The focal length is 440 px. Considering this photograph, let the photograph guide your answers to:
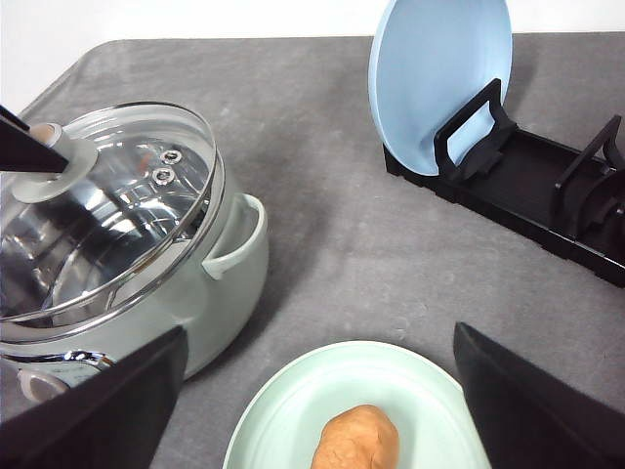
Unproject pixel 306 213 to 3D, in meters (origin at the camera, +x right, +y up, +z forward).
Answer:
(-0.017, 0.023, 0.508)

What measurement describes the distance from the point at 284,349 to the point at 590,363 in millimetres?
251

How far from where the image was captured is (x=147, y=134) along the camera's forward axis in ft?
1.427

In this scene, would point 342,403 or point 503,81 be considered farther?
point 503,81

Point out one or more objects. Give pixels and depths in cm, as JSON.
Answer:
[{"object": "potato", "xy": [359, 440], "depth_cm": 29.3}, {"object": "green plate", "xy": [293, 409], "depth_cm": 36.4}]

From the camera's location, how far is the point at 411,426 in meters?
0.341

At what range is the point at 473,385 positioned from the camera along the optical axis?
11.2cm

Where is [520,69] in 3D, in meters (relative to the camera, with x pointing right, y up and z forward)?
(0.261, 0.214, 0.583)

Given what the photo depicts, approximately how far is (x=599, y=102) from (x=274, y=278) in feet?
1.395

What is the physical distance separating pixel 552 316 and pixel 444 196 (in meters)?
0.160

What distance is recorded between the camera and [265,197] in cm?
53.9

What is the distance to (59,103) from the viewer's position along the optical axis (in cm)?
80.8

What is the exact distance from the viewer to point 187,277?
328 millimetres

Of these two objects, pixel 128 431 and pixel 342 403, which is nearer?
pixel 128 431

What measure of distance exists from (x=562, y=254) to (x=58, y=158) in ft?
1.385

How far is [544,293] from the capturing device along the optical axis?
387 mm

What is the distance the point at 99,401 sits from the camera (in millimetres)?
83

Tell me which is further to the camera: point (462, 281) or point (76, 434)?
point (462, 281)
